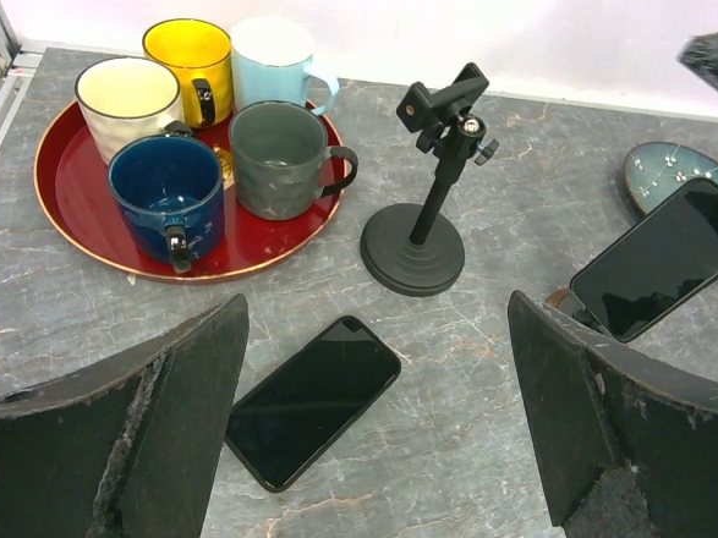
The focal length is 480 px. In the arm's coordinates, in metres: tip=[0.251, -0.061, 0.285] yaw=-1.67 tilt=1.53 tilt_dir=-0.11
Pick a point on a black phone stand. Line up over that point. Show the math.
Black phone stand: at (410, 245)
Going straight down, the gripper lands at: (307, 485)
Gap right in the image ≈ 0.084 m
Gap up in the image ≈ 0.224 m
Image right, in the arm's axes = (cos(yaw), sin(yaw)) = (cos(-1.67), sin(-1.67)) = (-0.099, -0.995)
Image up, in the arm's axes = (-sin(yaw), cos(yaw)) = (0.995, -0.099)
Move = gap right × image right + gap up × image up = 0.084 × (-0.099, -0.995) + 0.224 × (0.995, -0.099) = (0.215, -0.106) m
New position = tip + move = (0.251, -0.061) + (0.215, -0.106) = (0.466, -0.167) m
Distance to move = √(0.215² + (-0.106)²) = 0.240 m
Already lined up (within 0.02 m)? 0.240 ≥ 0.02, so no
